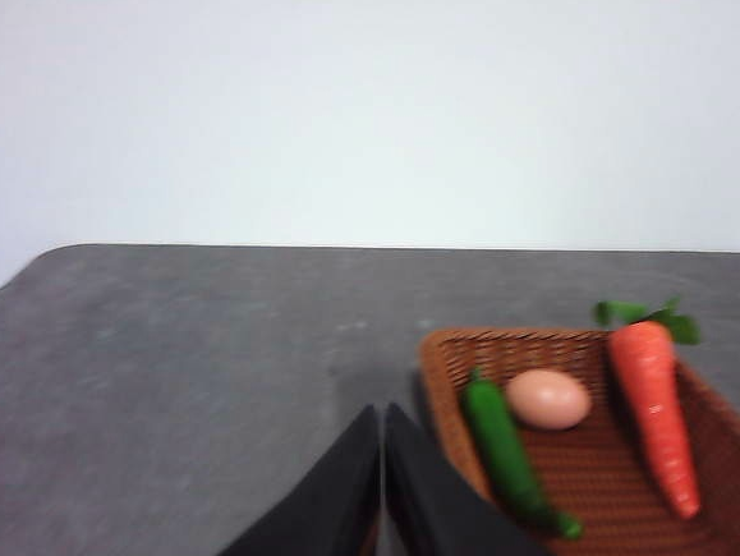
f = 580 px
distance from point (281, 185) to the green pepper at (508, 453)? Give it in cm. A rough figure will do. Spell it out.
forty-six centimetres
Who is nearer to the camera, the green pepper at (508, 453) or point (203, 371)?
the green pepper at (508, 453)
Can you tell if point (226, 257) is more than 100 centimetres away from the camera?
no
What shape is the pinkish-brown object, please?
Oval, like an egg.
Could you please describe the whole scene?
A brown woven basket sits on a dark grey surface, holding a long green vegetable, a pinkish-brown egg and an orange-red carrot with green leaves. Dark gripper fingers reach in from the bottom edge, and a plain white wall fills the background. The left side of the grey surface is empty.
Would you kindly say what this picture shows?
The picture shows a dark gripper near a brown basket of toy-like food items on a grey surface in front of a white wall.
